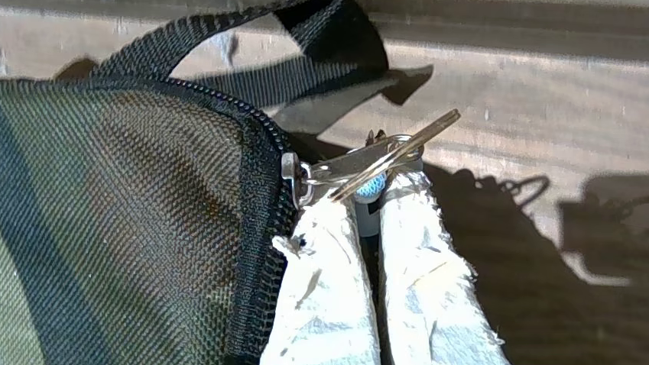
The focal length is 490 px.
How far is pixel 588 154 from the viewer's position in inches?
9.17

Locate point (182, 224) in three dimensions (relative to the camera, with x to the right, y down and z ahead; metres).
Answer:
(-0.031, 0.009, 0.107)

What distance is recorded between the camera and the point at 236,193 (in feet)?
0.342

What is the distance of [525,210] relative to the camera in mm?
242

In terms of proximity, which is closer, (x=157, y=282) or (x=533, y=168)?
(x=157, y=282)

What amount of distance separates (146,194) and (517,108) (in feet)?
0.641

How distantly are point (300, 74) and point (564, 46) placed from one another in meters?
0.128

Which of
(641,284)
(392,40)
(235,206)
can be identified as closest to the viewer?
(235,206)

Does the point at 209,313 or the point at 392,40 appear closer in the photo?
the point at 209,313

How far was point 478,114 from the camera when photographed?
25.2 cm

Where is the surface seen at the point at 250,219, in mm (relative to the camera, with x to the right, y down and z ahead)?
(-16, 8, 103)

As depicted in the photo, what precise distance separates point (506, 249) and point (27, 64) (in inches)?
14.42

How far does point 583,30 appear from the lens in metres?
0.219

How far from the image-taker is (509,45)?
24.4 cm

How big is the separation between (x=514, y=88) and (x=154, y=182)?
0.196 metres

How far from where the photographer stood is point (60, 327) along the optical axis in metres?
0.121

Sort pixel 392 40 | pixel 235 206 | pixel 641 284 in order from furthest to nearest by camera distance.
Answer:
pixel 392 40, pixel 641 284, pixel 235 206

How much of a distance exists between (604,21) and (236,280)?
19.2 centimetres

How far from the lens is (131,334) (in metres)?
0.113

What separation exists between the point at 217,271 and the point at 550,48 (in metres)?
0.204

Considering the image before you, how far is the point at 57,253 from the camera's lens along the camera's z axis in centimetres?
12.0

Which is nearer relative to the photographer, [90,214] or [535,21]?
[90,214]

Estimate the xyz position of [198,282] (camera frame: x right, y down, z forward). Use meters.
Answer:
(-0.027, 0.022, 0.106)
